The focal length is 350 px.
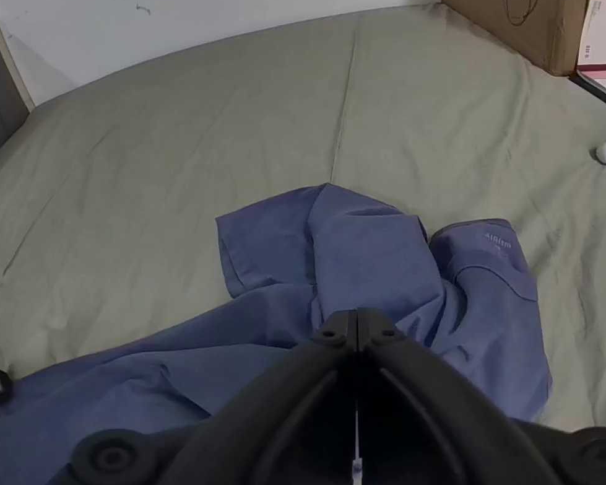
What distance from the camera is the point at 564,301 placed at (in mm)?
236

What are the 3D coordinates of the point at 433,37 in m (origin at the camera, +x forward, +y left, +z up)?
(0.636, -0.281, 0.442)

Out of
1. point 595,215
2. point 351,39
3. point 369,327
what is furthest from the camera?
point 351,39

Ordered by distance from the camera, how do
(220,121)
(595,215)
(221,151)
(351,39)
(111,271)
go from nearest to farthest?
(595,215), (111,271), (221,151), (220,121), (351,39)

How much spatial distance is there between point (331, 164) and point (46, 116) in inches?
38.49

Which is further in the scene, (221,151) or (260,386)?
(221,151)

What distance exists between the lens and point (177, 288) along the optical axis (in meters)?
0.340

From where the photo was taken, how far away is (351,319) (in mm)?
108

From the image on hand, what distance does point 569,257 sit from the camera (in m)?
0.257

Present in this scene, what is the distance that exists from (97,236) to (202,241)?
0.167 meters

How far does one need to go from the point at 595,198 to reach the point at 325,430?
375mm

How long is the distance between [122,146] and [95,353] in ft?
1.341

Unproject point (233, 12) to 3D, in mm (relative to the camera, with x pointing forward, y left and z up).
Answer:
(863, 227, 653)

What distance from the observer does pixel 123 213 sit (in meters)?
0.439

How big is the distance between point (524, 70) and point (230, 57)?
65.9 cm

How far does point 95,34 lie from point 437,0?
1.108 meters

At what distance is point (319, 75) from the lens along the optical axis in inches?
23.13

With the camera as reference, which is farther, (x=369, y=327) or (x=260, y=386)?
(x=369, y=327)

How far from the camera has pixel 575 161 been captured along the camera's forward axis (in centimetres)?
32.2

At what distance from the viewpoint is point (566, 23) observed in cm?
38.6

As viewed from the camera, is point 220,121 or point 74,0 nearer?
point 220,121

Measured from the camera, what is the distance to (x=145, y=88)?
0.755 metres

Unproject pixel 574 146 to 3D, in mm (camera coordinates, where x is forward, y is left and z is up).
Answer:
(338, -337, 106)
